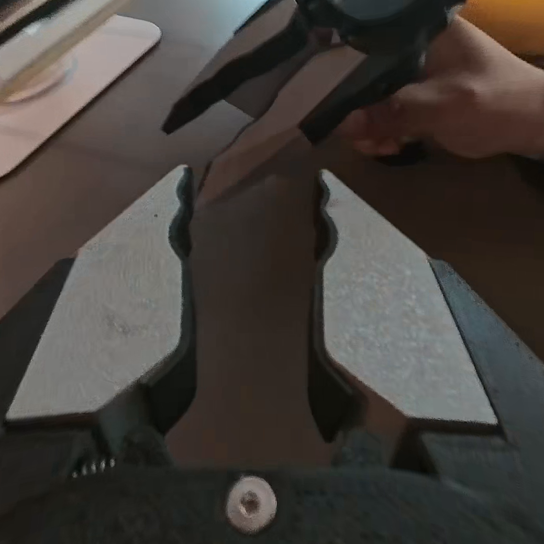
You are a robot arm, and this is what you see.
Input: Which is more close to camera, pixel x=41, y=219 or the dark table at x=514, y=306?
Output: The dark table at x=514, y=306
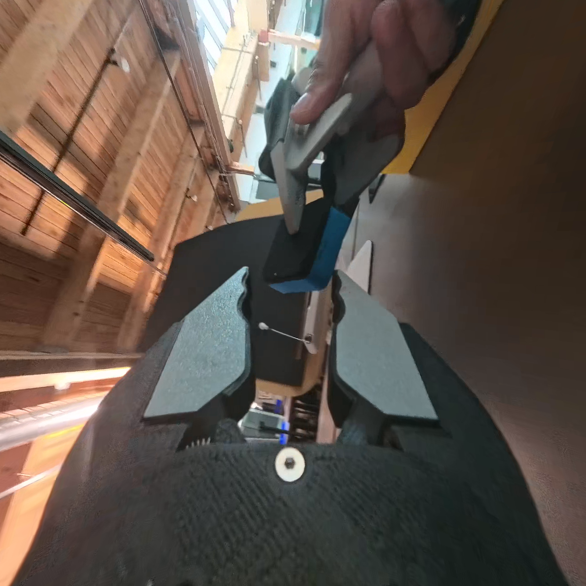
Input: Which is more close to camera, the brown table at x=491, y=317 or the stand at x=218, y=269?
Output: The brown table
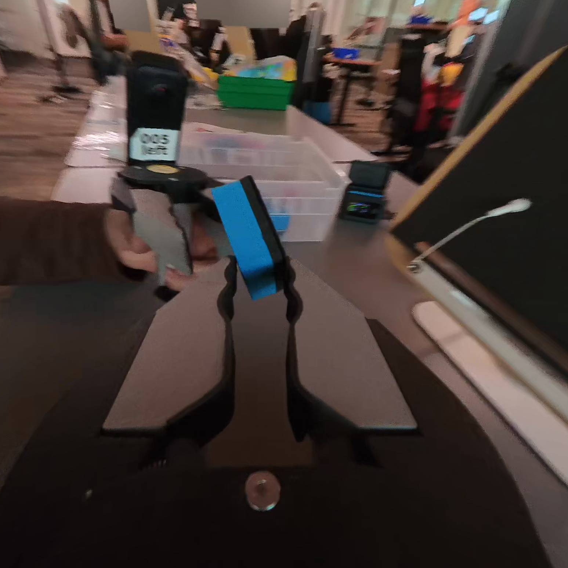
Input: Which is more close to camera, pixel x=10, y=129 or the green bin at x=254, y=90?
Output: The green bin at x=254, y=90
